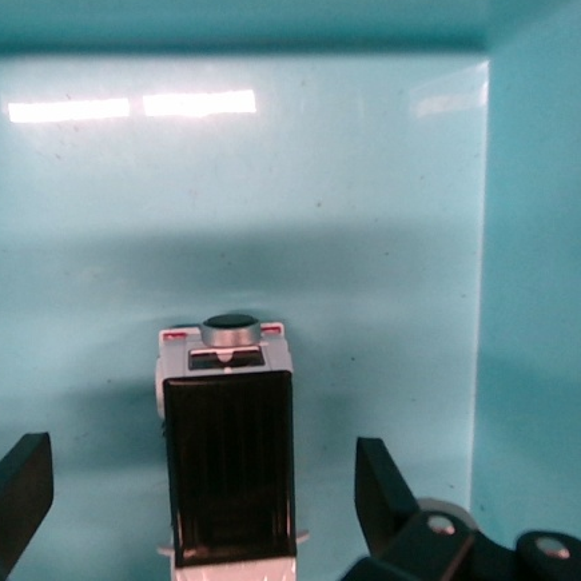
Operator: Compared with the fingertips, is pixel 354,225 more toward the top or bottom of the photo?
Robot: top
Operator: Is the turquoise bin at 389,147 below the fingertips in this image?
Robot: no
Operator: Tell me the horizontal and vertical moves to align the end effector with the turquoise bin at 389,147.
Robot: right: 7.2 cm, up: 10.1 cm
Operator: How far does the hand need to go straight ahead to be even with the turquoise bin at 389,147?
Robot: 6.2 cm
